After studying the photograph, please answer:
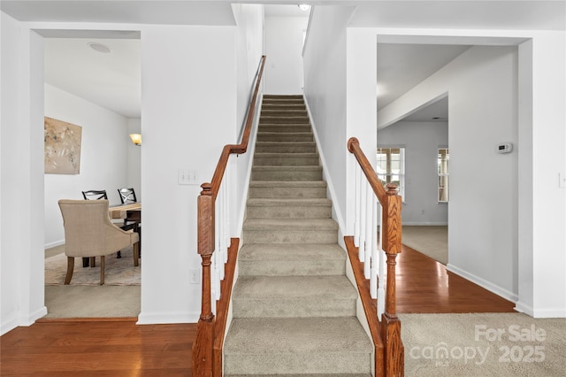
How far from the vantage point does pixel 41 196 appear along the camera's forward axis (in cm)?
245

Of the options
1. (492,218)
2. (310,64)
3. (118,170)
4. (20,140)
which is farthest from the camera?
(118,170)

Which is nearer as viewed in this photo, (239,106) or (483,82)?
(239,106)

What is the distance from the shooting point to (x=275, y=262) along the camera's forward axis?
228cm

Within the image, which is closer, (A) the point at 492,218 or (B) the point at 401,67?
(A) the point at 492,218

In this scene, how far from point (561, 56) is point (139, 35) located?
3.66 m

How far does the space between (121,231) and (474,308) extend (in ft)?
12.4

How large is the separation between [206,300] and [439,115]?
6.97 meters

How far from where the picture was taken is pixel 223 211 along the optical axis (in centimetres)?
198

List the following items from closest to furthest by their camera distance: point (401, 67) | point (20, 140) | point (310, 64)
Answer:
point (20, 140)
point (401, 67)
point (310, 64)

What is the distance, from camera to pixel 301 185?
3.15 metres

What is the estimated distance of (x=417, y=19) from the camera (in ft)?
7.43

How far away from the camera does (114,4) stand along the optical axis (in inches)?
80.7

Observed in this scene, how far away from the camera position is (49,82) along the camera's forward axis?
4801 millimetres

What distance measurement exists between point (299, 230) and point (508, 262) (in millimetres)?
2176

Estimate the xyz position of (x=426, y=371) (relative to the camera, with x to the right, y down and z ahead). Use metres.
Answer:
(0.89, 1.13, 1.76)

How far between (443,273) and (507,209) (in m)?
1.14

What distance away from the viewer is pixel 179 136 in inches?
92.8

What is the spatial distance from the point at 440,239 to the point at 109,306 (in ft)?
18.3

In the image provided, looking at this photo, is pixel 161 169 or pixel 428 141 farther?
pixel 428 141

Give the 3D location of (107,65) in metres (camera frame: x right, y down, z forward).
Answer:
(-2.56, -1.80, 4.14)

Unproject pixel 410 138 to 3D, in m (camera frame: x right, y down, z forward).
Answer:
(3.36, -1.31, 7.45)

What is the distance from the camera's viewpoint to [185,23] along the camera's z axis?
231 centimetres
